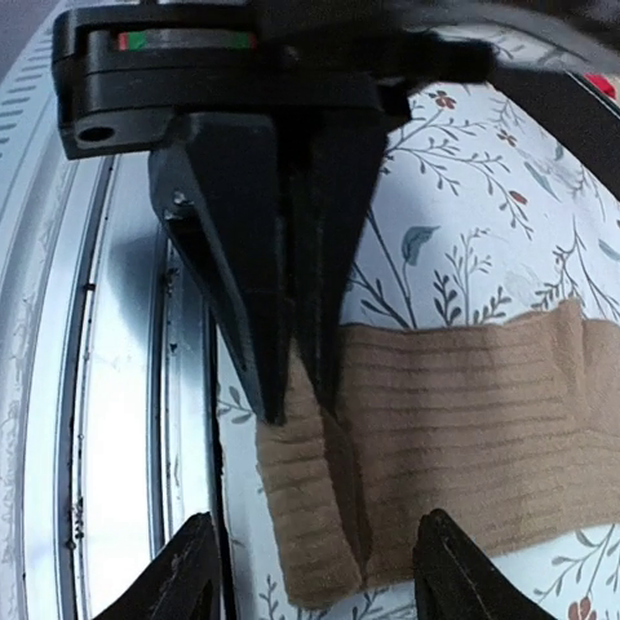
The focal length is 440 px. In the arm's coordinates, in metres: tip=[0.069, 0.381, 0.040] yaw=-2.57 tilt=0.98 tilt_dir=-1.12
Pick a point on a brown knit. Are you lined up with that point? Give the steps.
Brown knit: at (532, 426)
Spot straight below the gripper: (316, 533)
Gap right in the picture ≈ 0.083 m
Gap up in the picture ≈ 0.031 m
Picture right, in the arm's axes = (cos(yaw), sin(yaw)) = (cos(-2.57), sin(-2.57)) = (-0.841, -0.541)
Picture up, in the arm's axes = (-sin(yaw), cos(yaw)) = (0.541, -0.841)
Move = gap right × picture right + gap up × picture up = 0.083 × (-0.841, -0.541) + 0.031 × (0.541, -0.841) = (-0.053, -0.071) m
New position = tip + move = (0.069, 0.381) + (-0.053, -0.071) = (0.016, 0.310) m
Distance to move = √((-0.053)² + (-0.071)²) = 0.089 m
Lined up (within 0.02 m)? 0.089 ≥ 0.02, so no
